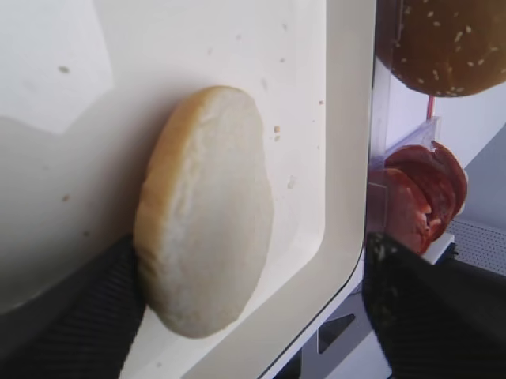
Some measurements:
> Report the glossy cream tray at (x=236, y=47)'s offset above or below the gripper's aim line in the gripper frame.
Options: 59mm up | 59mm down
59mm up
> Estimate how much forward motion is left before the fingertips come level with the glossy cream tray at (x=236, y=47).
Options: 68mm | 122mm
68mm
